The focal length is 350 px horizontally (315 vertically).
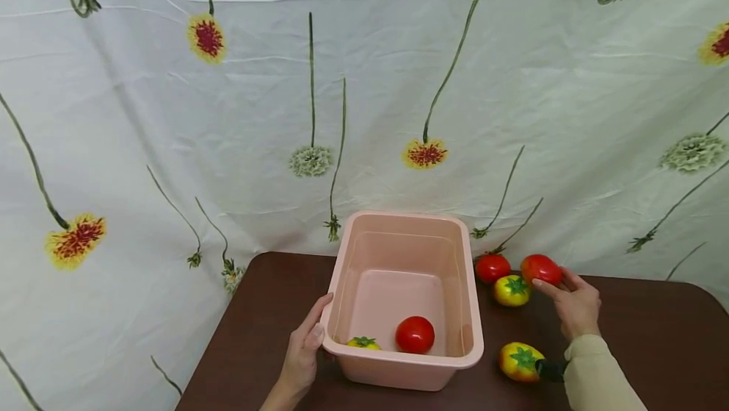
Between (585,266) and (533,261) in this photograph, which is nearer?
(533,261)

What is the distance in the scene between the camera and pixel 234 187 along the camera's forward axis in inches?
25.19

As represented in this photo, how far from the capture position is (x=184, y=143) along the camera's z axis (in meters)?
0.58

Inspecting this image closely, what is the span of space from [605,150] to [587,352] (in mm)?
320

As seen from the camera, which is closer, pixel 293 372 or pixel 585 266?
pixel 293 372

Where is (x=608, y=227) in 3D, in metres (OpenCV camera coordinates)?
(0.468, 0.047, 0.679)

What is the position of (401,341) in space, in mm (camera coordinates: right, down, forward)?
(64, 262, 610)

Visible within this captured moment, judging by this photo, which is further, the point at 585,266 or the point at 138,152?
the point at 585,266

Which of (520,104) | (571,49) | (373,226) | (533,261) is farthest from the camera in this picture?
(373,226)

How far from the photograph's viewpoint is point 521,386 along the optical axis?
23.77 inches

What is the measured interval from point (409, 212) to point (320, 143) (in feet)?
0.77

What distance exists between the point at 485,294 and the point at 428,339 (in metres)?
0.20

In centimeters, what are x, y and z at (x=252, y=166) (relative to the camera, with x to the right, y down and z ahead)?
(-19.1, -7.4, 60.7)

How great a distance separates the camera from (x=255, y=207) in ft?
2.28

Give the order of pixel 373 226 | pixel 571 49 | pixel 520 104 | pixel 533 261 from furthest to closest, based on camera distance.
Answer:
pixel 373 226 → pixel 533 261 → pixel 520 104 → pixel 571 49

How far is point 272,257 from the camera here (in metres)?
0.90

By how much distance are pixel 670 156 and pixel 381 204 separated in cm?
48.5

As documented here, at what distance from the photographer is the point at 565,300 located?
1.890ft

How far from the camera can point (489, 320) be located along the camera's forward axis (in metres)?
0.75

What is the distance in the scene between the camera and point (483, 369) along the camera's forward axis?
0.64 meters

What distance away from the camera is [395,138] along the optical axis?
0.59 meters

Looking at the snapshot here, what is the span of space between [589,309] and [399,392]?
34.3 centimetres

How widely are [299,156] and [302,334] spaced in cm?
31.5
